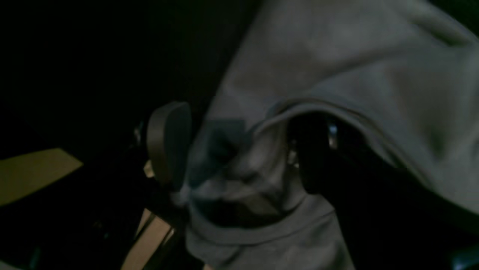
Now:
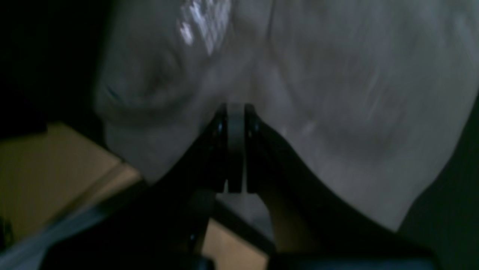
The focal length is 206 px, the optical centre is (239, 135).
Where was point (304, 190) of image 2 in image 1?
on the gripper
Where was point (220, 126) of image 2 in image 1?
on the gripper
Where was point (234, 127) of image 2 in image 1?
moved
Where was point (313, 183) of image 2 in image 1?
on the gripper
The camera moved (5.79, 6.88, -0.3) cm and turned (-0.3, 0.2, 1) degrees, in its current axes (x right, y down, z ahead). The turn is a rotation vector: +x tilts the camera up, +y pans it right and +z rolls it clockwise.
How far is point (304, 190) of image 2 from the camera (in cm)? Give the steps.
Match in image 1: it moves with the camera, so can't triangulate
Estimated depth ≈ 6.1 cm
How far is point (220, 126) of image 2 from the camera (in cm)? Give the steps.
Match in image 1: it moves with the camera, so can't triangulate
Estimated depth ≈ 9.4 cm
